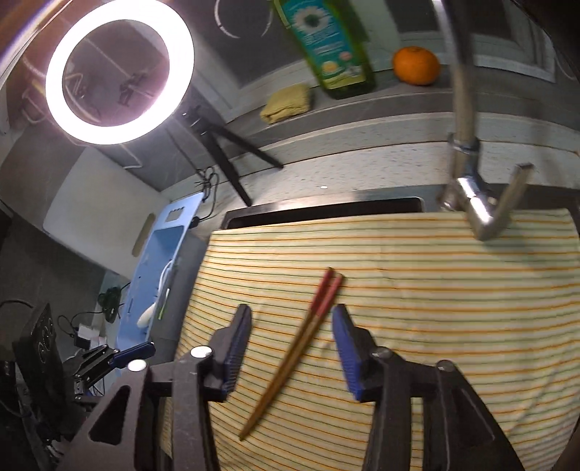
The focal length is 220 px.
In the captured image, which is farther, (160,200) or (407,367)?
(160,200)

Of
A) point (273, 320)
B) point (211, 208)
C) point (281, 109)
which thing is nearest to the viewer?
point (273, 320)

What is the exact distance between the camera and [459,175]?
0.536ft

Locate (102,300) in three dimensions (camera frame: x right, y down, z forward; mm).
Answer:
(-695, 180, 590)

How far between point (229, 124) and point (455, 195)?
0.49 m

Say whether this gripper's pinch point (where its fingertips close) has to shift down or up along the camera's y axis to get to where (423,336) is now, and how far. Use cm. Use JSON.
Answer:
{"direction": "down", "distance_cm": 3.4}

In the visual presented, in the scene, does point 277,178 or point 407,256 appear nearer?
point 407,256

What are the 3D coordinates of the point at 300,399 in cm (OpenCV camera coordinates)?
(0.9, 14.2, 18.3)

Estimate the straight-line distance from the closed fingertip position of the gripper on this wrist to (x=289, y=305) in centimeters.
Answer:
10.9

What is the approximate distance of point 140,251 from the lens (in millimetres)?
558

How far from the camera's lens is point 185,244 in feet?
1.07

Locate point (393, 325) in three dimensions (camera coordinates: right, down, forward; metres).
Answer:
(0.088, 0.064, 0.174)

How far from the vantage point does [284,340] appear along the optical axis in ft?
0.72

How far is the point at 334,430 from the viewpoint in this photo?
15.2cm

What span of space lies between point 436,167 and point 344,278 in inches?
8.40

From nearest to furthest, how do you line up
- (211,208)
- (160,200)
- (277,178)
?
1. (277,178)
2. (211,208)
3. (160,200)

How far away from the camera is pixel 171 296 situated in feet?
0.99

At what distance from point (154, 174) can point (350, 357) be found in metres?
0.67

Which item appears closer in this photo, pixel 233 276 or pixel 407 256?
pixel 407 256

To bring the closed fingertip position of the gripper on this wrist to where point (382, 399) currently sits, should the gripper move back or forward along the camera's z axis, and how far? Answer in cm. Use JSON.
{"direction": "back", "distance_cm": 7.6}

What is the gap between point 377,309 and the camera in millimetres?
187

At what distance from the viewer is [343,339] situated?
9.2 centimetres

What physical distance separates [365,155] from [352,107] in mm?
82

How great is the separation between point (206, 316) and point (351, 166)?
0.31 meters

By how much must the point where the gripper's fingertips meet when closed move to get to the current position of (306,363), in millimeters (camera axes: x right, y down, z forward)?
(14, 72, 68)

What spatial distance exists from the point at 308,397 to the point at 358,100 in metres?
0.38

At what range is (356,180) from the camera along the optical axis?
1.027ft
